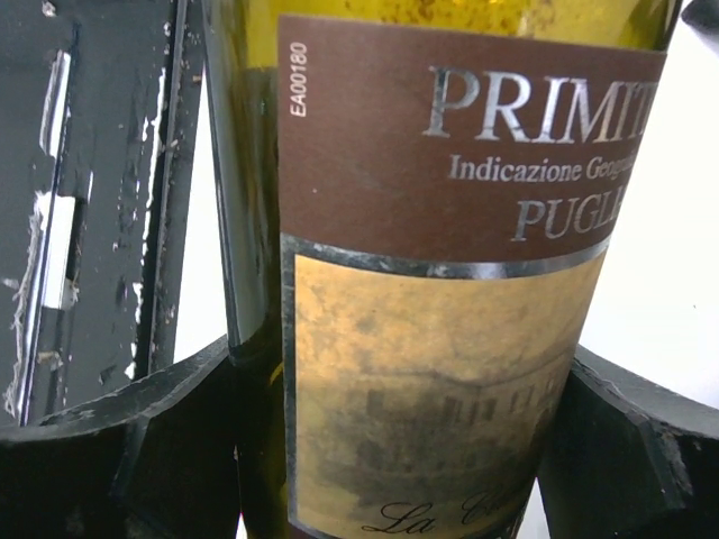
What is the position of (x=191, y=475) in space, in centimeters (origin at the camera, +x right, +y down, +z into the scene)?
(-3.0, 3.7, 9.0)

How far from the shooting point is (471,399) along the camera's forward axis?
7.3cm

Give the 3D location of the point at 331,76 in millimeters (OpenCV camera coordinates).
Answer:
(-3, -22, 56)

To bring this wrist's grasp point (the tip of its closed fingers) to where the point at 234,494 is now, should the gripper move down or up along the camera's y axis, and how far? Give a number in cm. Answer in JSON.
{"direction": "down", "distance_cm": 3.3}

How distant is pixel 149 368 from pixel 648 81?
306mm

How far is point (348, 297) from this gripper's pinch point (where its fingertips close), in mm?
84

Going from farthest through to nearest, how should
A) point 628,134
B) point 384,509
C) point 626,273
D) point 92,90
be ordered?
point 92,90
point 626,273
point 384,509
point 628,134

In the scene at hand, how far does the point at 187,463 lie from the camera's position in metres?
0.09

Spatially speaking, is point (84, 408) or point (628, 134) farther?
point (84, 408)

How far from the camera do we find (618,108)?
0.194 ft

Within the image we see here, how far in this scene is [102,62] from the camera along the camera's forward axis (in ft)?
1.11

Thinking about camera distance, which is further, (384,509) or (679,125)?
(679,125)

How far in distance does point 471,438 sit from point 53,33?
391 mm

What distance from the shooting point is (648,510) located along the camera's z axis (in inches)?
2.54

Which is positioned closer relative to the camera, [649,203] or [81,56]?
[649,203]

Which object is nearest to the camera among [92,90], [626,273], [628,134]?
[628,134]

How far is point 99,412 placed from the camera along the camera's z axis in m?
0.08

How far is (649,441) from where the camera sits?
6.4 centimetres

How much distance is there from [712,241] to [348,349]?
0.33 m

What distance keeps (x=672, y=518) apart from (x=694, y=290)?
0.969 feet

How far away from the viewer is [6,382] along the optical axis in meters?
0.30

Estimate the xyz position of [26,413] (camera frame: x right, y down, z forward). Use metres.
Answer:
(-0.194, 0.084, 0.298)

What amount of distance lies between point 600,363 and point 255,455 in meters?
0.07

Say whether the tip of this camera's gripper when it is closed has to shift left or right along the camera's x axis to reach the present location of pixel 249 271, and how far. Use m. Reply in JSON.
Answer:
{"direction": "left", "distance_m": 0.028}

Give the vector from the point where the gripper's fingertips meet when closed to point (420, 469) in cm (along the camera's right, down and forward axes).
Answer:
(-0.1, 1.6, -7.0)

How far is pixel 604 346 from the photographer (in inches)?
11.50

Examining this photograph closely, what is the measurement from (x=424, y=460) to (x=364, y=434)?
0.01m
